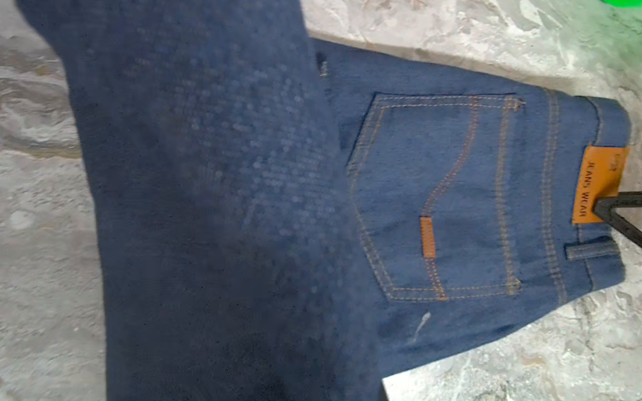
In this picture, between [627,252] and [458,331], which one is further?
[627,252]

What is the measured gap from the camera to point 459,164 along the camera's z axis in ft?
0.967

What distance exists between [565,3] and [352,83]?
28.9 centimetres

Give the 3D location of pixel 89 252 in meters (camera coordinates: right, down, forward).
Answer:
(-0.139, 0.028, 0.240)

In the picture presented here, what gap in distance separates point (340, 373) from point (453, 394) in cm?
29.3

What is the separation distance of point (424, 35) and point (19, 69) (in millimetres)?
291

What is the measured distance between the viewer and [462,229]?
299 mm

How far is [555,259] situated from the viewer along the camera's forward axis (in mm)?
328

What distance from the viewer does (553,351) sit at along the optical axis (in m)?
0.353

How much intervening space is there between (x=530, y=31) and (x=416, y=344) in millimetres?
303

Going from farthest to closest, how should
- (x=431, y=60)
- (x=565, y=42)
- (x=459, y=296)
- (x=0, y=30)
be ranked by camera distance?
(x=565, y=42) > (x=431, y=60) > (x=459, y=296) > (x=0, y=30)

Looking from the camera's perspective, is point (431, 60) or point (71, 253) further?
point (431, 60)

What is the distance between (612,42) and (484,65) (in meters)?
0.196

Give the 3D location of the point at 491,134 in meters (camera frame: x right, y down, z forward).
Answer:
(0.143, -0.052, 0.299)

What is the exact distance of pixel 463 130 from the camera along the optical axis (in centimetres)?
29.1

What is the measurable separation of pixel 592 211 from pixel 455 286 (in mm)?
162

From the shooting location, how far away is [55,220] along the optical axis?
0.236 metres

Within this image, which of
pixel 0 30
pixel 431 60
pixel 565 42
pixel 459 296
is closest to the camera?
pixel 0 30

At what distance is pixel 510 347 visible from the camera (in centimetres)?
33.7

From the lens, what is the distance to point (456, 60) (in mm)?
323

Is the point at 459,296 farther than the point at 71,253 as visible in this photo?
Yes

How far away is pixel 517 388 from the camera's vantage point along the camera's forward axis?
339 mm

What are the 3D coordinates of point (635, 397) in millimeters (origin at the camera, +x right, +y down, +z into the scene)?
(327, 189, 387)
